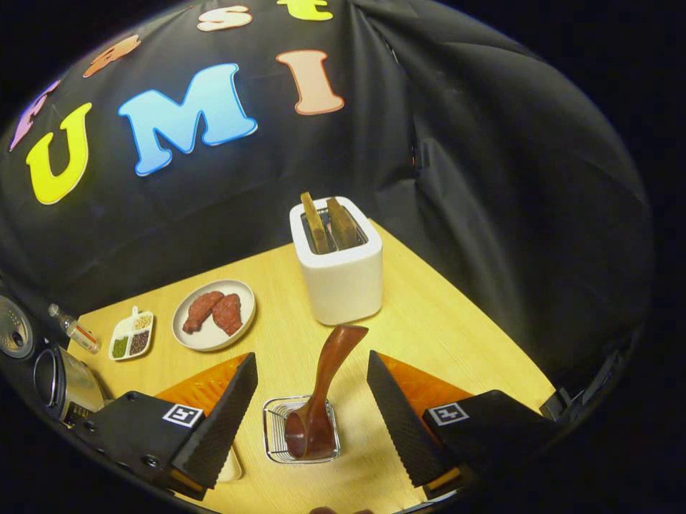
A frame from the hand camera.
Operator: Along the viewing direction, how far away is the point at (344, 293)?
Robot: Somewhere near 34 centimeters.
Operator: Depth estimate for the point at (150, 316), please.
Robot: It's 41 centimeters away.
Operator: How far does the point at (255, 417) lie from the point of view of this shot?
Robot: It's 24 centimeters away.
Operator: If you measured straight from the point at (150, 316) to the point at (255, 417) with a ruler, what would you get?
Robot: About 42 centimeters apart.
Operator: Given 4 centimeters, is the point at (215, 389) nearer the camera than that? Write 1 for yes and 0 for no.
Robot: 0
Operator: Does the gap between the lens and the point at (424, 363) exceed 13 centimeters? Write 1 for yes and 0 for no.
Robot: 1
